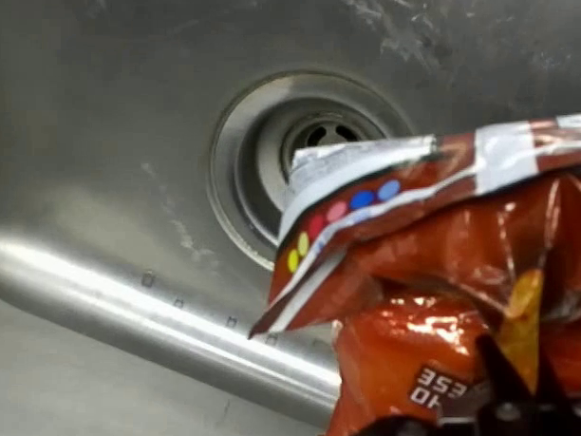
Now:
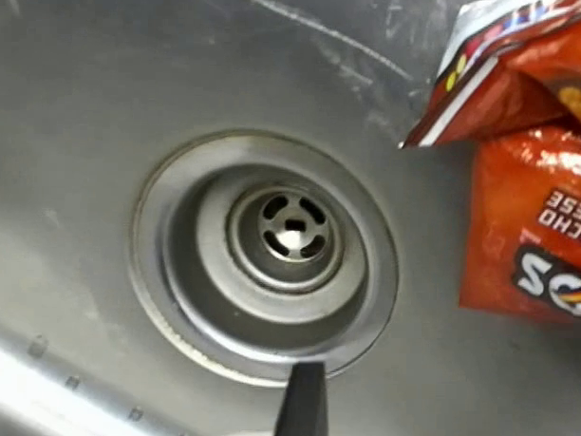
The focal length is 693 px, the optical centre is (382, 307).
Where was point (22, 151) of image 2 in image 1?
[117, 118]
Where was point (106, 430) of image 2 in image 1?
[211, 336]
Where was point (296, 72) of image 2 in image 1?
[322, 17]
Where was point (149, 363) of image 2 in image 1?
[237, 278]
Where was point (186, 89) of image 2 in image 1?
[238, 46]
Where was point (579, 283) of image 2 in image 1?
hidden
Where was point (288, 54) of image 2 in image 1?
[314, 4]
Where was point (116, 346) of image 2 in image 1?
[209, 268]
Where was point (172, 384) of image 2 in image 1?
[257, 292]
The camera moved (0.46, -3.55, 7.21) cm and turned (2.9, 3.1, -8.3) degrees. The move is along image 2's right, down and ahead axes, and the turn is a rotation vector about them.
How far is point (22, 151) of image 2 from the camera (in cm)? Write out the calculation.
Match in image 1: (117, 118)
Lens distortion: small
With the camera's turn undone = (117, 118) rotated by (-2.9, -3.1, 8.3) degrees = (105, 112)
Shift in x = 105 − 22 = 83 px
Pixels from centre = 105 − 382 = -277 px
Depth = (focal length × move right − pixels from centre × move ahead) ÷ shift = (693 × 0.46 − (-277) × 7.21) ÷ 83 = (318.78 − (-1997.17)) ÷ 83 = 2315.95 ÷ 83 = 27.9 cm
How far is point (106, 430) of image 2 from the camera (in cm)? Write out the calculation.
Match in image 1: (211, 336)
Lens distortion: small
With the camera's turn undone = (211, 336) rotated by (-2.9, -3.1, 8.3) degrees = (165, 344)
Shift in y = 344 − 430 = -86 px
Pixels from centre = 344 − 307 = 37 px
Depth = (focal length × move down − pixels from centre × move ahead) ÷ shift = (693 × (-3.55) − 37 × 7.21) ÷ (-86) = (-2460.15 − 266.77) ÷ (-86) = -2726.92 ÷ (-86) = 31.7 cm
